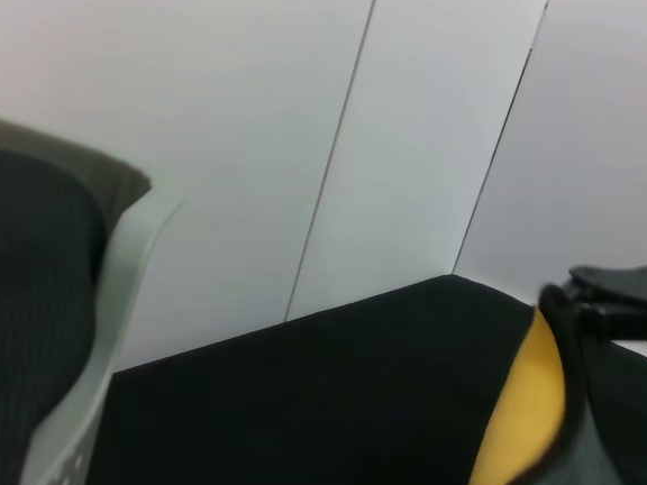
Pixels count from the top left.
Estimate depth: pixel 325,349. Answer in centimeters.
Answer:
60.5 cm or so.
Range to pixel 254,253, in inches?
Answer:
21.8 in.
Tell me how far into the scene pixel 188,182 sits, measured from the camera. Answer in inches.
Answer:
I'd estimate 18.3 in.
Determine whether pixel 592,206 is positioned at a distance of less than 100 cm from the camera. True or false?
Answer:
True.
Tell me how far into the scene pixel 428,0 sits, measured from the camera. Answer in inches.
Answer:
24.7 in, roughly.
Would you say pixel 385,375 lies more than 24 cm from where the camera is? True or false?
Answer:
True.
